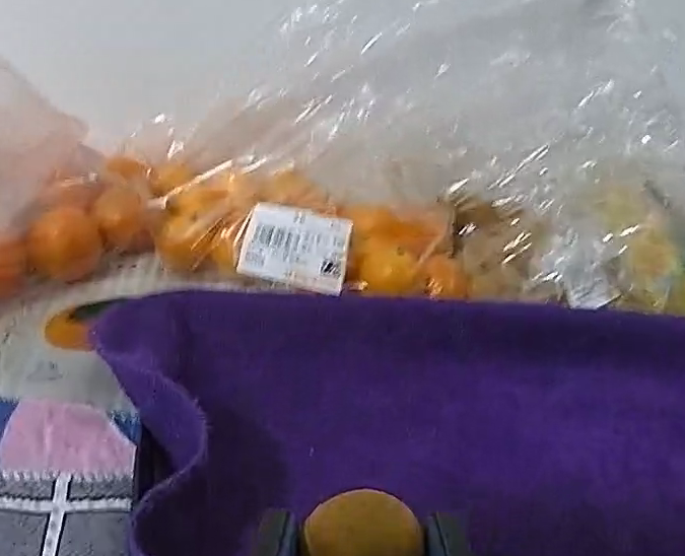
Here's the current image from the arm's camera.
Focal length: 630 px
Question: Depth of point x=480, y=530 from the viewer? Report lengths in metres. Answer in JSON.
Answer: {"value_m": 0.213}

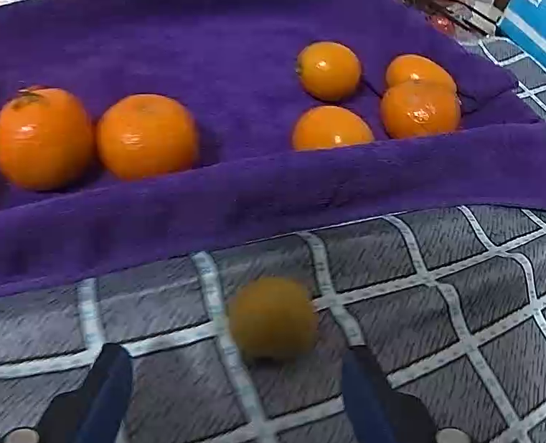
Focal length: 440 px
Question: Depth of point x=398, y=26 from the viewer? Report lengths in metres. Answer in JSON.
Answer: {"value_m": 0.291}

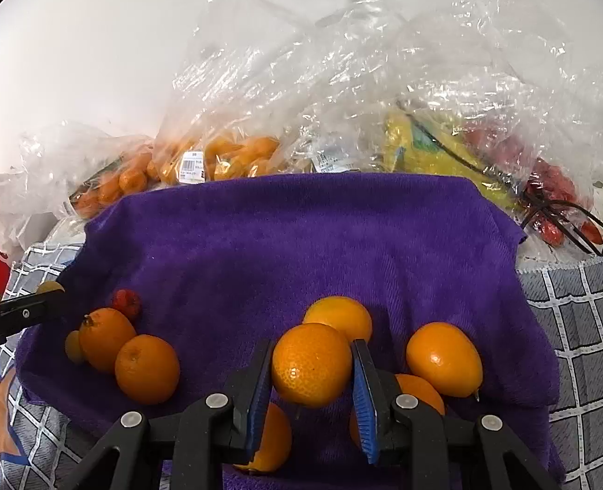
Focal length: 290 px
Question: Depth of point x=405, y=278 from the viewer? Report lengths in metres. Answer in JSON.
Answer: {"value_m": 0.174}

